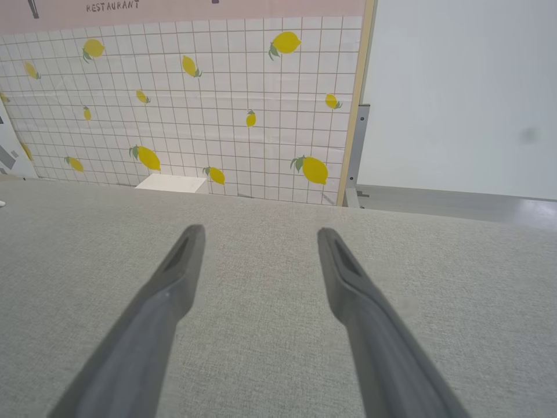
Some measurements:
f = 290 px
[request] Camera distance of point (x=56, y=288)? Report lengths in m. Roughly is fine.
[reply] 0.27 m
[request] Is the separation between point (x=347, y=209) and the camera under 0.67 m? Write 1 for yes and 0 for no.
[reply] 1
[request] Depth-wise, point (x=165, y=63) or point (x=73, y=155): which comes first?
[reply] point (x=165, y=63)
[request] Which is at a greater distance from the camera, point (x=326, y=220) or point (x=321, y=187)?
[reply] point (x=321, y=187)
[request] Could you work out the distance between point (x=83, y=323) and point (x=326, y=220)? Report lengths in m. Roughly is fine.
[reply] 0.30 m
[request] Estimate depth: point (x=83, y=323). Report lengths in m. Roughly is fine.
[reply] 0.24 m
